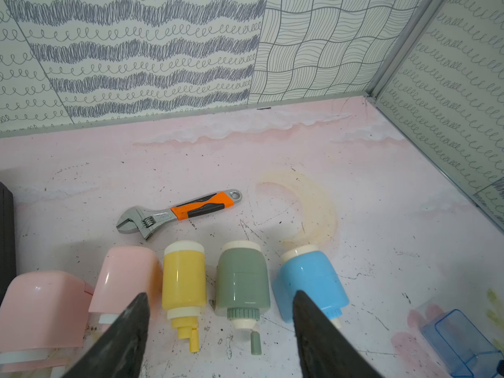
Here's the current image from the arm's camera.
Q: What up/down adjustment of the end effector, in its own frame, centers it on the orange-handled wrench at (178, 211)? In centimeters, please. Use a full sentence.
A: The up/down move of the end effector in its own frame that lines it up with the orange-handled wrench at (178, 211) is 10.2cm down.
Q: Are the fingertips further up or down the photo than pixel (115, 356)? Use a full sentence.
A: In the photo, the fingertips appear further up.
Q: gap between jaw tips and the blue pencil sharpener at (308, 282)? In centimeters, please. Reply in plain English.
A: Distance from the fingertips to the blue pencil sharpener at (308, 282): 16.7cm.
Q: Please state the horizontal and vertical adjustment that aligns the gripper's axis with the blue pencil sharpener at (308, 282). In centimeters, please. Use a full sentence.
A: The sideways and vertical offset from the gripper's axis to the blue pencil sharpener at (308, 282) is 9.3cm right and 10.1cm down.
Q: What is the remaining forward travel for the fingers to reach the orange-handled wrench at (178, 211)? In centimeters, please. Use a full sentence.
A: Ignoring sideways offset, the orange-handled wrench at (178, 211) is ahead of the fingertips along the approach axis by 22.0cm.
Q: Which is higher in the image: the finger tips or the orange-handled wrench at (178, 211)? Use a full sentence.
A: The orange-handled wrench at (178, 211) is higher in the image.
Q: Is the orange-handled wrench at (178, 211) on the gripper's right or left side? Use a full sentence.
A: To center on the orange-handled wrench at (178, 211), the arm must translate left.
